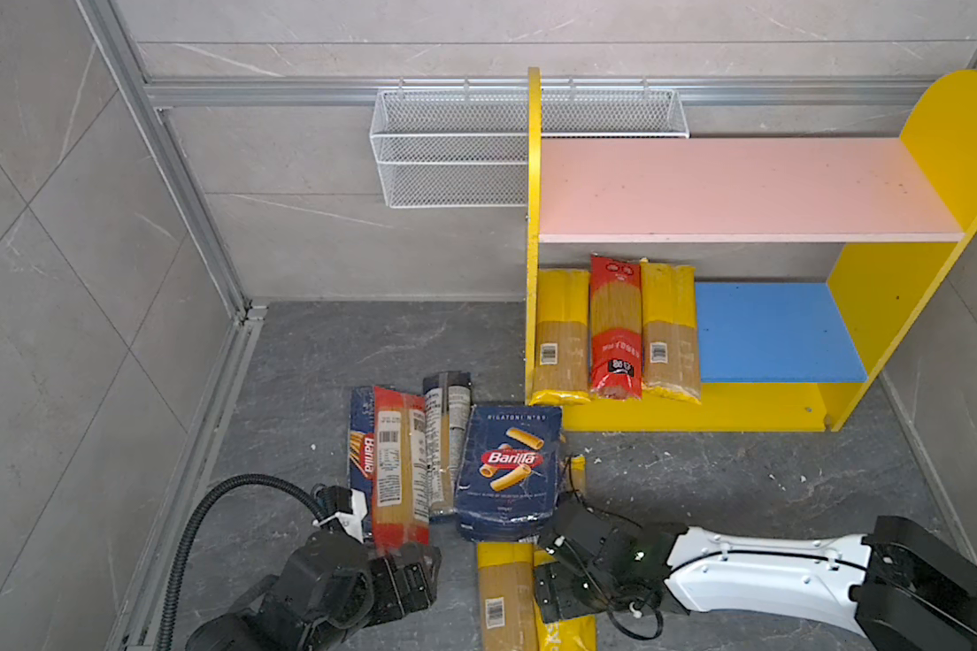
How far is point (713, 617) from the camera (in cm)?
86.0
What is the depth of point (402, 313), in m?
1.212
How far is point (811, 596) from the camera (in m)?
0.498
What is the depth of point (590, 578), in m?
0.666
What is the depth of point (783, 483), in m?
0.991
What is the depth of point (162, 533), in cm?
98.7
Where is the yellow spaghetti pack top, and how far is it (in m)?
(562, 300), 0.997 m
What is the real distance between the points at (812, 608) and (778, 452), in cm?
54.7
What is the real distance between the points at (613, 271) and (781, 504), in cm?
43.8
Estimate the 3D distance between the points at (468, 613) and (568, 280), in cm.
51.3
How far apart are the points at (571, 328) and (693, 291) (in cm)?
23.2
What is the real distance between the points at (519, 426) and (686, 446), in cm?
28.0
